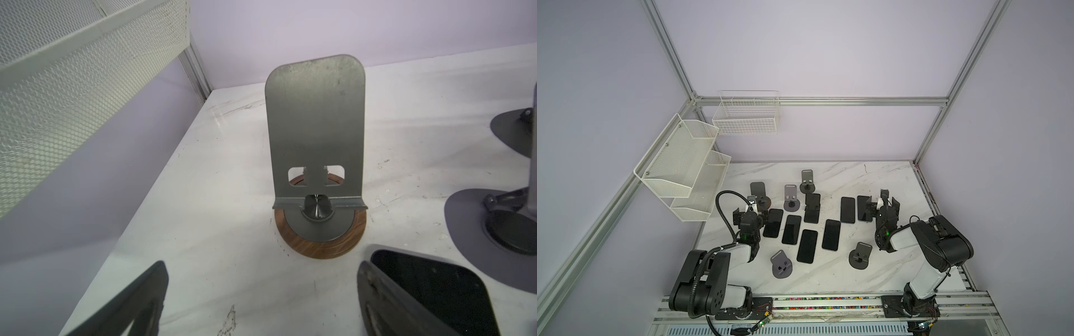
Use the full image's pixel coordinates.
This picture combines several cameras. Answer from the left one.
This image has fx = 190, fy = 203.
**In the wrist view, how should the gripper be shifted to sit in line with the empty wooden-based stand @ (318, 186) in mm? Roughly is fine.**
44 millimeters right and 8 millimeters up

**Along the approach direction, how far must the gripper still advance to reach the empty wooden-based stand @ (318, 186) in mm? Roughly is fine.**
63 millimeters

